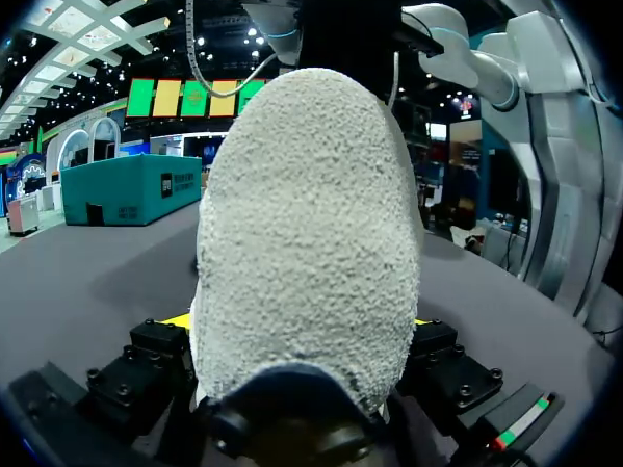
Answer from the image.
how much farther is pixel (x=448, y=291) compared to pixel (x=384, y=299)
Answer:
That's about 14.7 centimeters.
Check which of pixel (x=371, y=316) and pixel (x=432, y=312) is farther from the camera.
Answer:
That's pixel (x=432, y=312).
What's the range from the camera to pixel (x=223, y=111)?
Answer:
438.1 centimeters, roughly.
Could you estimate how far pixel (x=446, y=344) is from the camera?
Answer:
Approximately 6.9 centimeters.
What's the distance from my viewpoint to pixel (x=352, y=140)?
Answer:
5.5 centimeters or so.
